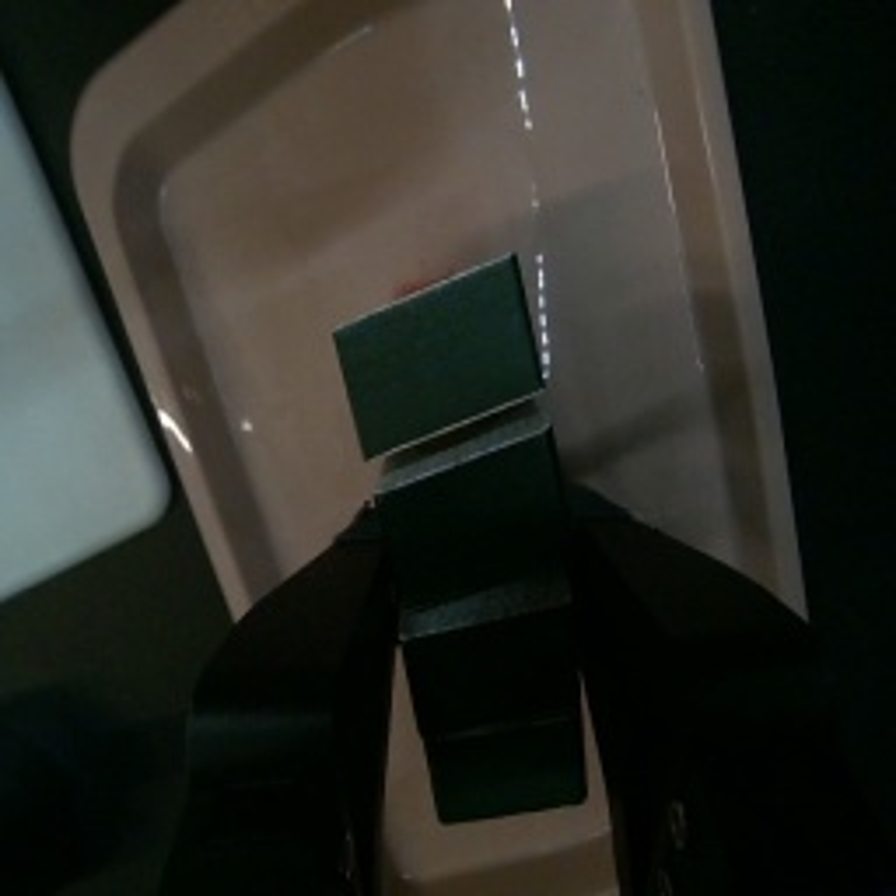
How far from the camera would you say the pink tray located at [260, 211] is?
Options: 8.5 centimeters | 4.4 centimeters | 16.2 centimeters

16.2 centimeters

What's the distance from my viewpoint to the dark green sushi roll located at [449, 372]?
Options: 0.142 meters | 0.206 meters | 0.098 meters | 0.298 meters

0.098 meters

